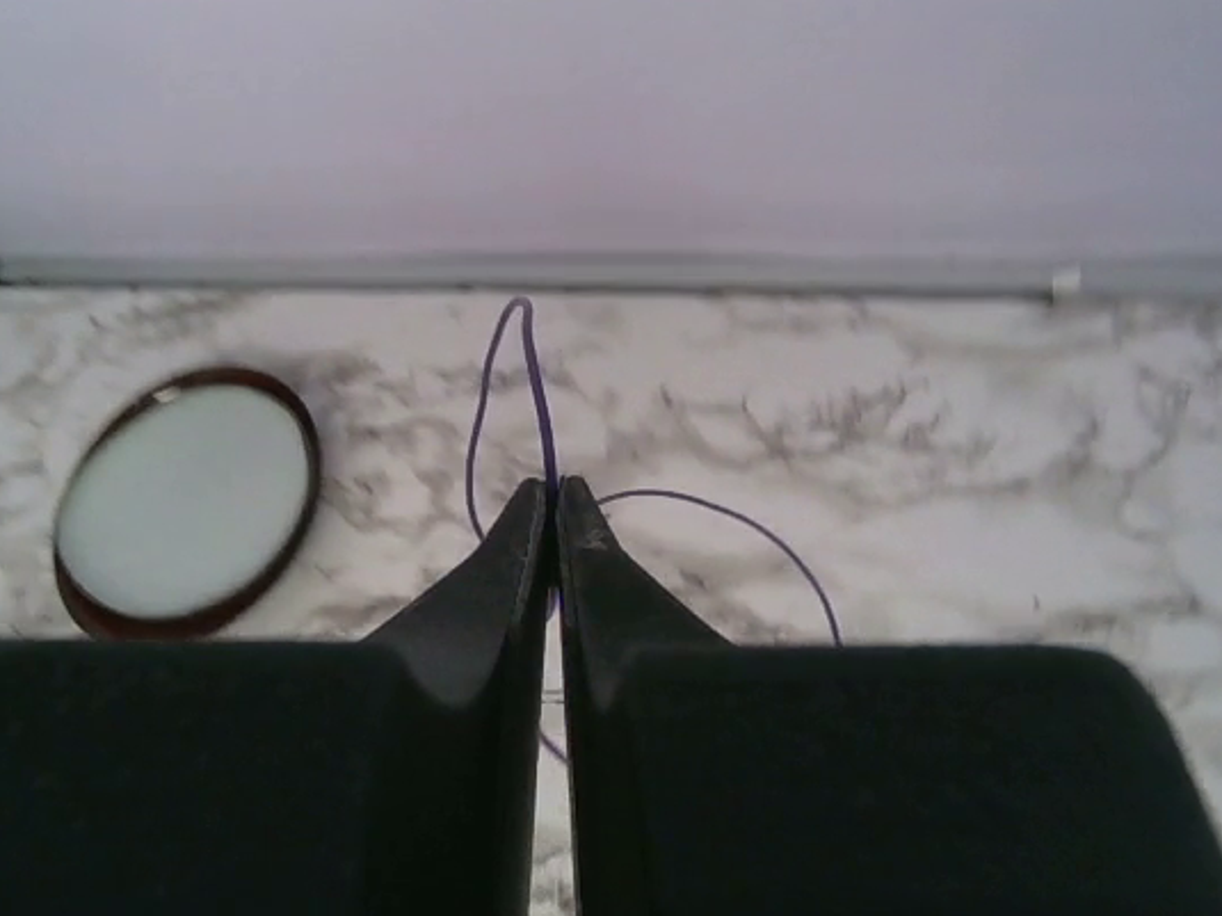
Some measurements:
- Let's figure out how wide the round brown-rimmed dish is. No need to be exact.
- About 8 inches
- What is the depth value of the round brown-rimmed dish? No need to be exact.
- About 23 inches
